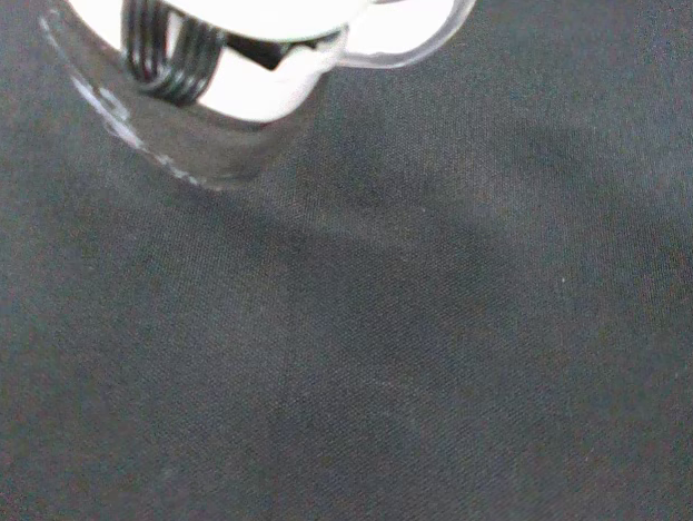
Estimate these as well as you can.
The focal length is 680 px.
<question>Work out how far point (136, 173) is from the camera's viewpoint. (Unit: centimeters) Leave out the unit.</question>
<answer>17.5</answer>
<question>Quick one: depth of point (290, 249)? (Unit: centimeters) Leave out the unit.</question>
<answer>16.9</answer>
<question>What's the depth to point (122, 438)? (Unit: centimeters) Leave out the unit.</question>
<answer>14.4</answer>
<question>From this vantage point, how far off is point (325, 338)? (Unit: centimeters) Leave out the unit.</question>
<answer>15.9</answer>
